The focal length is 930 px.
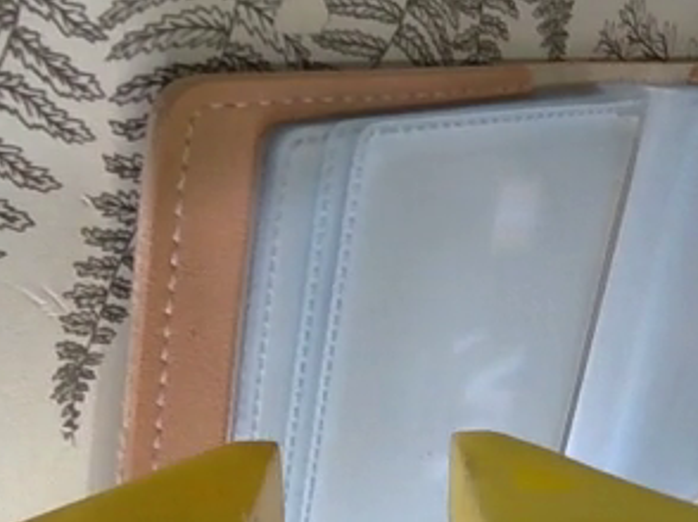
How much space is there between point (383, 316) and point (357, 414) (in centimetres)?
1.4

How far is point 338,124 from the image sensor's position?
107mm

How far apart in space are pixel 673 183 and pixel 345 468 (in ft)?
0.238

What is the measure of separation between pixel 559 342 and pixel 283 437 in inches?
2.02

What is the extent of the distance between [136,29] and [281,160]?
2.2cm

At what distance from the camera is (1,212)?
92 millimetres

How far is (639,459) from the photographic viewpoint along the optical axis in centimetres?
18.4

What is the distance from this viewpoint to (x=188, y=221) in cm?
10.1

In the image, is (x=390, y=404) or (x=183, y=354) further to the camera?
(x=390, y=404)

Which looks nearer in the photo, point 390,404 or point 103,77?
point 103,77

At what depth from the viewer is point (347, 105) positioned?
10.8 centimetres

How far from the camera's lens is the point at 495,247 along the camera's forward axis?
0.131 meters

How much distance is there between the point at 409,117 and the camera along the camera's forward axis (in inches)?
4.44

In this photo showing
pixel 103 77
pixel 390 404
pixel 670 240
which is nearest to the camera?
pixel 103 77

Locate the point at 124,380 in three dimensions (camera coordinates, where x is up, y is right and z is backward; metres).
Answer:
(-0.014, -0.026, -0.110)

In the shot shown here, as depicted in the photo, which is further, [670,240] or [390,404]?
[670,240]

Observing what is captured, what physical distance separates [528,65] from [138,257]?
0.063 metres

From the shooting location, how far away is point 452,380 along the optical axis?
0.450 ft

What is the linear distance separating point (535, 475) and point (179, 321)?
0.144 ft

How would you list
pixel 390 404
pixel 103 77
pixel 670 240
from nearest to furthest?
pixel 103 77 → pixel 390 404 → pixel 670 240

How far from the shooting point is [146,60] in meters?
0.095

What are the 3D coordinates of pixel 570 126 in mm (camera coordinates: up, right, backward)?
(19, 32, -130)

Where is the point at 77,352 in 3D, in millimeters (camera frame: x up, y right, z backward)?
(-10, -30, -104)
